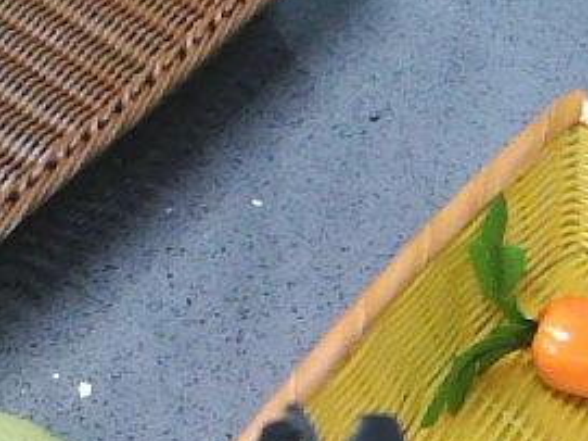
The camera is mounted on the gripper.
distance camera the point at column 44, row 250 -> ~49.9 centimetres
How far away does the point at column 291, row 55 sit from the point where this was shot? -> ~58.1 centimetres
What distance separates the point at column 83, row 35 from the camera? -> ~56.1 centimetres
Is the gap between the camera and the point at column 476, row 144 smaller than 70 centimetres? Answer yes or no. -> Yes
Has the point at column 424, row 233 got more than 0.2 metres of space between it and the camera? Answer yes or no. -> Yes
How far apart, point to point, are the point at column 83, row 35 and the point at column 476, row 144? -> ~21.4 centimetres
